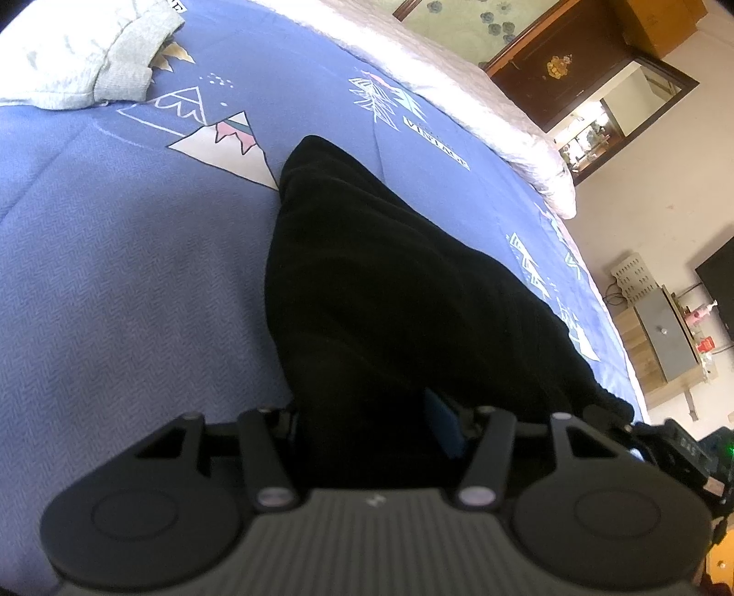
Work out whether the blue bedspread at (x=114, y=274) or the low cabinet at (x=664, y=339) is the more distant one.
the low cabinet
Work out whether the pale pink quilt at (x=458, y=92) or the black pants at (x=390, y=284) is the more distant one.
the pale pink quilt
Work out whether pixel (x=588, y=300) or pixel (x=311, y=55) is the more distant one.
pixel (x=588, y=300)
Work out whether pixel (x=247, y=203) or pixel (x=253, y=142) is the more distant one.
pixel (x=253, y=142)
